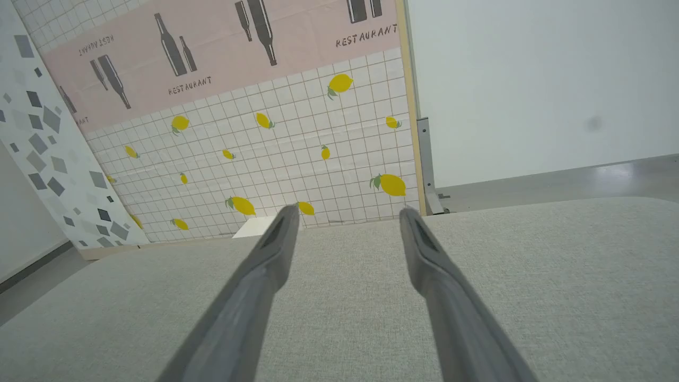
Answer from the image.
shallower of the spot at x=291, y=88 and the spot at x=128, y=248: The spot at x=291, y=88
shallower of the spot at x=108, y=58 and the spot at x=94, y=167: The spot at x=108, y=58
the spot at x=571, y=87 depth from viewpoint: 84.2 centimetres
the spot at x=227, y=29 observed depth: 77.0 centimetres
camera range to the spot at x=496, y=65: 85.3 centimetres
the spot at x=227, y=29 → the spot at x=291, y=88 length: 25.0 centimetres
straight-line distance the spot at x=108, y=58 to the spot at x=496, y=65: 130.9 centimetres
